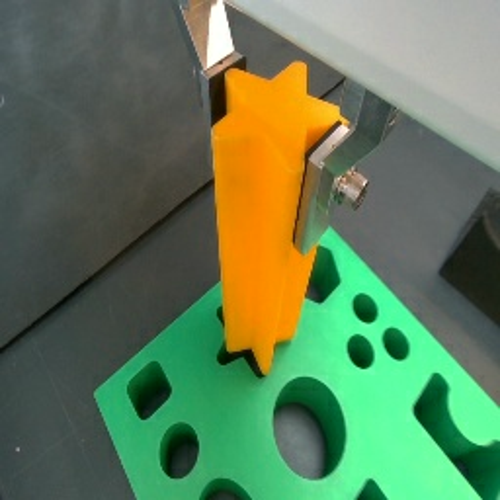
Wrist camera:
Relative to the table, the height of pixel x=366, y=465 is 4.9 centimeters.
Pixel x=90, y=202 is 4.7 centimeters above the table.
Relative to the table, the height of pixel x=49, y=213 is 5.6 centimeters.
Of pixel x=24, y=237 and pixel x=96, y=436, pixel x=96, y=436 is lower.
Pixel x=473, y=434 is 4.9 centimeters above the table.
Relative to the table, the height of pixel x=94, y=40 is 12.9 centimeters.
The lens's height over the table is 27.7 centimeters.
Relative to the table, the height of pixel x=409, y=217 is 0.0 centimeters.
